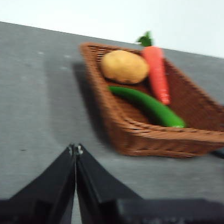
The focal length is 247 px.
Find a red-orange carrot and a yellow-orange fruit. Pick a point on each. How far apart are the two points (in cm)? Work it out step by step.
Red-orange carrot: pixel (156, 71), depth ≈ 47.2 cm
Yellow-orange fruit: pixel (124, 66), depth ≈ 45.7 cm
Offset in the image plane ≈ 6.3 cm
Depth offset = 47.2 - 45.7 = 1.5 cm
Total distance = √(offset in the image plane² + depth offset²) = √(6.3² + 1.5²) = 6.5 cm
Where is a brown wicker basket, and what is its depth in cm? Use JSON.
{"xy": [202, 135], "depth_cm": 29.2}
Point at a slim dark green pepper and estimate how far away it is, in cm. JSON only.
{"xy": [148, 107], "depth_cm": 38.5}
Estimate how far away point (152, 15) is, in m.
0.761
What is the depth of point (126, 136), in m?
0.293
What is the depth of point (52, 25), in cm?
73.2
